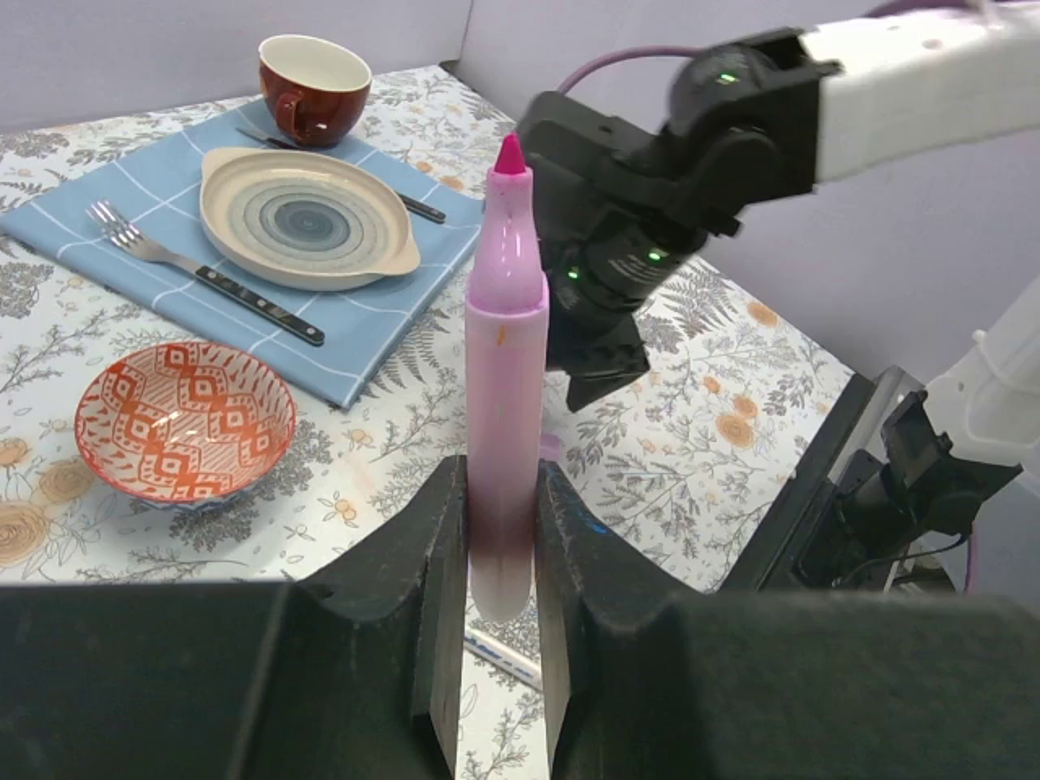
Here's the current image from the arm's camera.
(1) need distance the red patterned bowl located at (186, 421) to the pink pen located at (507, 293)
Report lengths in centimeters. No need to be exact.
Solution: 38
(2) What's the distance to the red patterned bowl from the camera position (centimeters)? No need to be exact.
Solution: 42
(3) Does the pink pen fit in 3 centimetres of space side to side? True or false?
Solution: true
